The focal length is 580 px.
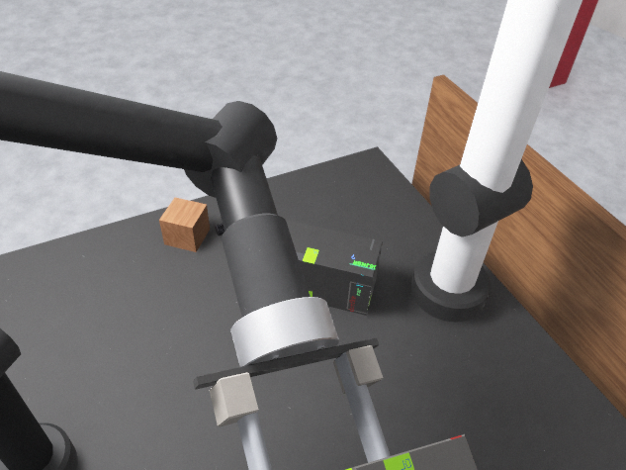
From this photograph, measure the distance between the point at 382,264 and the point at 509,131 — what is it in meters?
0.298

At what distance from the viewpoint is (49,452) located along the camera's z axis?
21.62 inches

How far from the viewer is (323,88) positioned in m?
2.470

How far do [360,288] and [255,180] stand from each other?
11.93 inches

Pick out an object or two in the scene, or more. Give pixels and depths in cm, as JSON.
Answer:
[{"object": "box", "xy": [337, 265], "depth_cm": 68.1}, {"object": "block", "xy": [185, 224], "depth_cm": 76.1}]

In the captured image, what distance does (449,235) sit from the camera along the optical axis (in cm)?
65.8

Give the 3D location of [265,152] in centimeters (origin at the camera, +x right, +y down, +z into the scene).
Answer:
(-3.7, -6.4, 45.2)

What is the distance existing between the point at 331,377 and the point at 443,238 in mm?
206

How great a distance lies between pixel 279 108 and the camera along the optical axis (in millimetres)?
2355

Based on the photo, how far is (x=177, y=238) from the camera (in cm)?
78.1

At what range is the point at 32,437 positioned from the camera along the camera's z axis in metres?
0.513

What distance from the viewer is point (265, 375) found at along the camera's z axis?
662mm

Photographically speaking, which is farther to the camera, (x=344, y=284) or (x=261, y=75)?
(x=261, y=75)

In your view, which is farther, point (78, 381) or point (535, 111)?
point (78, 381)

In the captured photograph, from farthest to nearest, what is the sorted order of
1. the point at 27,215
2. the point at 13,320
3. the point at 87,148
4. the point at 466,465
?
the point at 27,215
the point at 13,320
the point at 87,148
the point at 466,465

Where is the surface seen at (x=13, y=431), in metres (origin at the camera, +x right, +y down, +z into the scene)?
(-0.253, 0.166, 0.488)

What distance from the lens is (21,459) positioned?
1.695 feet

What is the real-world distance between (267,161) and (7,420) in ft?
5.554
